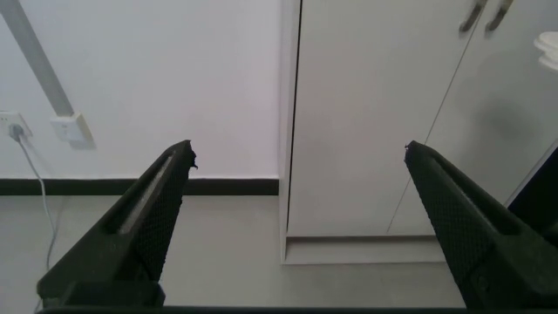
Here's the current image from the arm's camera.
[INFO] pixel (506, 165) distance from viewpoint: 51.2 centimeters.
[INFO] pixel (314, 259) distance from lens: 71.6 centimeters.
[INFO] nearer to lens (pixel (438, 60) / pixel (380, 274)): Pixel (438, 60).
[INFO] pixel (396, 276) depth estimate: 71.4 centimeters.
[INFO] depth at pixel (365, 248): 74.3 centimeters.
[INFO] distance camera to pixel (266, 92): 66.5 centimeters.
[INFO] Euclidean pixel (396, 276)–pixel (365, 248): 9.8 centimeters.
